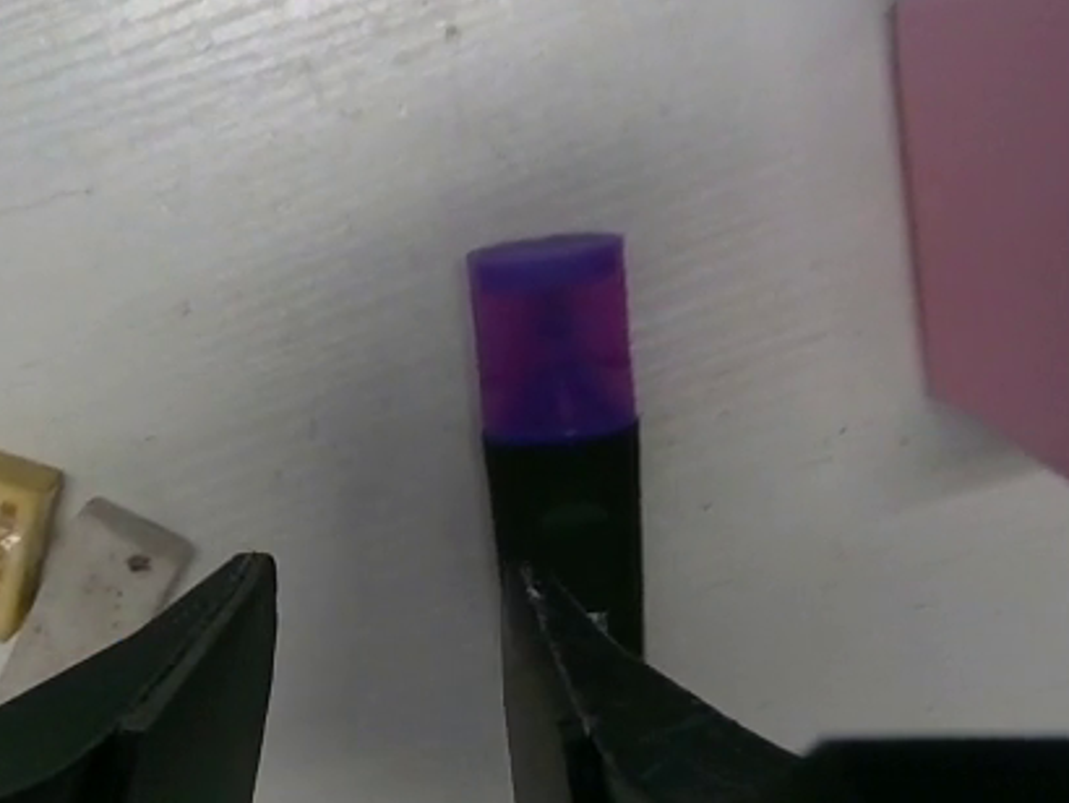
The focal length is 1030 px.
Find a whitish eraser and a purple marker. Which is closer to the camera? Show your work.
Whitish eraser: at (118, 567), depth ≈ 18.4 cm
Purple marker: at (548, 298), depth ≈ 16.4 cm
Depths: 16.4 < 18.4
Answer: purple marker
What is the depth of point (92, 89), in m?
0.167
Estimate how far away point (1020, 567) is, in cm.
20.1
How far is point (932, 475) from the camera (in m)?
0.194
